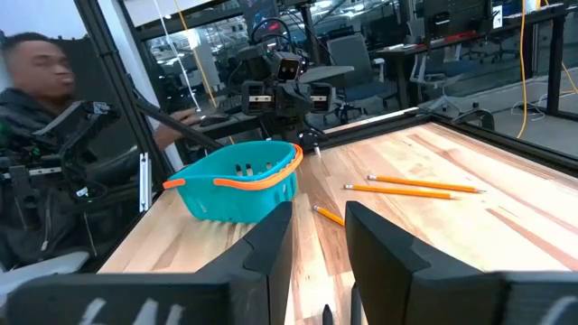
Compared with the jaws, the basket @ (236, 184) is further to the left in the image.
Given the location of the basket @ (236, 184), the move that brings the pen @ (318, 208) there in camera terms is 12.8 centimeters left, 4.5 centimeters up and 5.2 centimeters back.
